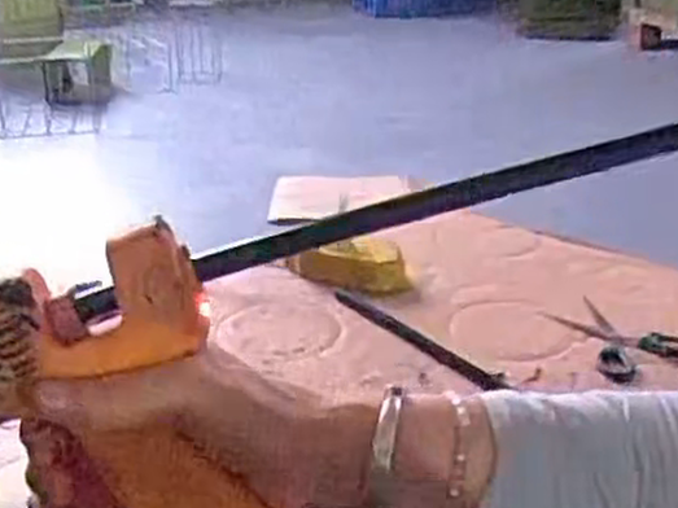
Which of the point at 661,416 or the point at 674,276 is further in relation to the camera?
the point at 674,276

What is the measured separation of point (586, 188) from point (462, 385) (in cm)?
172.5

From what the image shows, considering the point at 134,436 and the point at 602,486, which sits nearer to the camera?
the point at 134,436

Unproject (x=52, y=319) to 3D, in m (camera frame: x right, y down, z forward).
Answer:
(-0.106, 0.024, 0.362)

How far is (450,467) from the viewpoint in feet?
1.31

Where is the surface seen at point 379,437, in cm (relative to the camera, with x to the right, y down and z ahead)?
(1.6, 7.3, 38.9)

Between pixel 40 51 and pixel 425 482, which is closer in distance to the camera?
pixel 425 482

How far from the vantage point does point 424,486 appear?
400 millimetres

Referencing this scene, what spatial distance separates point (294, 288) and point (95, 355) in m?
0.67

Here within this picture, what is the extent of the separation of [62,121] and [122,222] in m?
0.38

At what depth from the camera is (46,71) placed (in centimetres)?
269.7

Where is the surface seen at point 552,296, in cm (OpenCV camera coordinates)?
(21.6, 4.3, 99.1)

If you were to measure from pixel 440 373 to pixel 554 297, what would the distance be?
19.2 cm

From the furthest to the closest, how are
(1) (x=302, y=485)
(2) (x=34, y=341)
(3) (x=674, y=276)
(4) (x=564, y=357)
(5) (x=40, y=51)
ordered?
(5) (x=40, y=51), (3) (x=674, y=276), (4) (x=564, y=357), (1) (x=302, y=485), (2) (x=34, y=341)

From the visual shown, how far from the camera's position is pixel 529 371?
2.769ft

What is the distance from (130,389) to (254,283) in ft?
2.19

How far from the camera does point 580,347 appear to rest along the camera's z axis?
2.893 ft

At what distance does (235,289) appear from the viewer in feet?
3.33

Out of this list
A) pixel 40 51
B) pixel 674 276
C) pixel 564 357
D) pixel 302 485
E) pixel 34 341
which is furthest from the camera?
pixel 40 51

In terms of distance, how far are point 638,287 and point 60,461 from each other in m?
0.75

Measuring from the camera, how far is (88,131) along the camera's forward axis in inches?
101.87

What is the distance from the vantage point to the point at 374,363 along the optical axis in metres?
0.88

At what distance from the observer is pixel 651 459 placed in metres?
0.41
